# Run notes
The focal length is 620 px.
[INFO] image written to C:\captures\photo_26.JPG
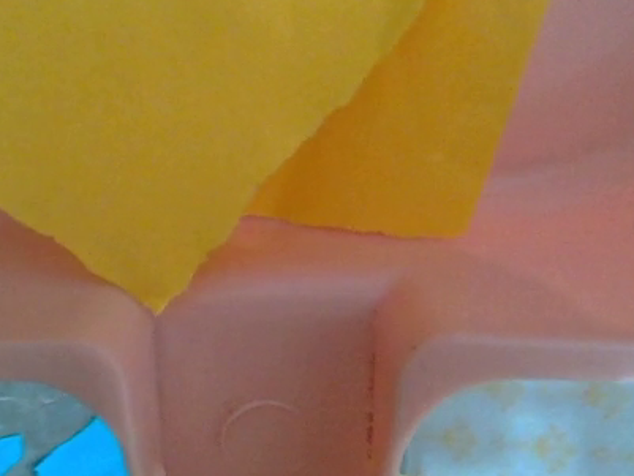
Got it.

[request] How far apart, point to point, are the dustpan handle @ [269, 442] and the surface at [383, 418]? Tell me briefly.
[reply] Somewhere around 12 millimetres.
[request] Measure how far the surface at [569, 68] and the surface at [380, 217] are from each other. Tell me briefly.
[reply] Around 30 millimetres, point to point.
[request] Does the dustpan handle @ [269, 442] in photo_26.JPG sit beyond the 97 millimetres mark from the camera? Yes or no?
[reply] No.
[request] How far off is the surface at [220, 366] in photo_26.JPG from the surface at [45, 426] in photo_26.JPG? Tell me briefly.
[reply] Estimated: 367 millimetres.
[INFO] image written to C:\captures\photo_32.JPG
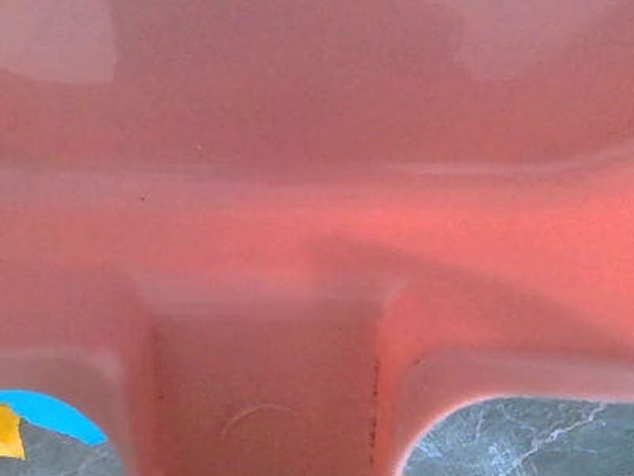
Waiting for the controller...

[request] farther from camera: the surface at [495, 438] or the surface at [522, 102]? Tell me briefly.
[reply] Farther: the surface at [495, 438]
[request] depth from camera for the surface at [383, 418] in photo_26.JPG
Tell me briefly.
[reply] 60 millimetres or so.
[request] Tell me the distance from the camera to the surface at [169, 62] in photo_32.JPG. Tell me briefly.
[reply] Close to 68 millimetres.
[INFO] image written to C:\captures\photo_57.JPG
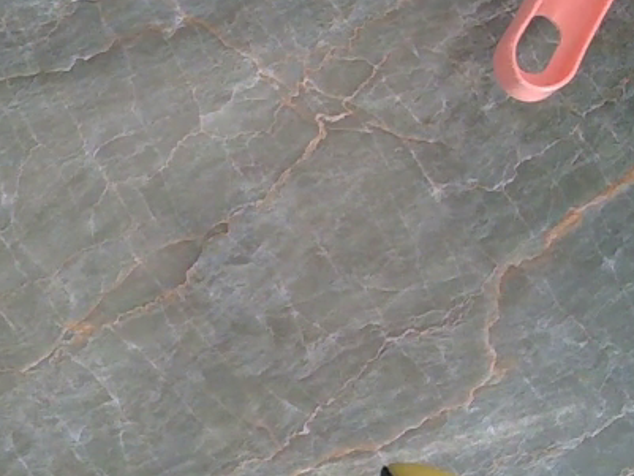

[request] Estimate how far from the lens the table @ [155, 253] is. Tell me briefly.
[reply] I'd estimate 236 millimetres.
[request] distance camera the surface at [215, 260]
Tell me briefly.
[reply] Maybe 240 millimetres.
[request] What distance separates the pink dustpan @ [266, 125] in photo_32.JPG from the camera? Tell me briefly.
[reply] 70 millimetres or so.
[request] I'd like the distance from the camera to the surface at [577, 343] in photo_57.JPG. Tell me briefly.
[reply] That's 264 millimetres.
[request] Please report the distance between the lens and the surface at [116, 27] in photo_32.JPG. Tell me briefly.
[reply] I'd estimate 66 millimetres.
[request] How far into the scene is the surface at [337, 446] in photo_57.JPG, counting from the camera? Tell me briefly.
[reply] About 249 millimetres.
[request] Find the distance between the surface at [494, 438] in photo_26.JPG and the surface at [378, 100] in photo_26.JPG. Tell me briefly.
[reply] Around 865 millimetres, point to point.
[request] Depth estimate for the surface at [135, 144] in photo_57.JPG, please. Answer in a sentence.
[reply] The camera is 234 millimetres from the surface at [135, 144] in photo_57.JPG.
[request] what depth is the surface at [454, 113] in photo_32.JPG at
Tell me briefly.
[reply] 71 millimetres.
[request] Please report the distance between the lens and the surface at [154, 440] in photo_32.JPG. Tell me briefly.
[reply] About 55 millimetres.
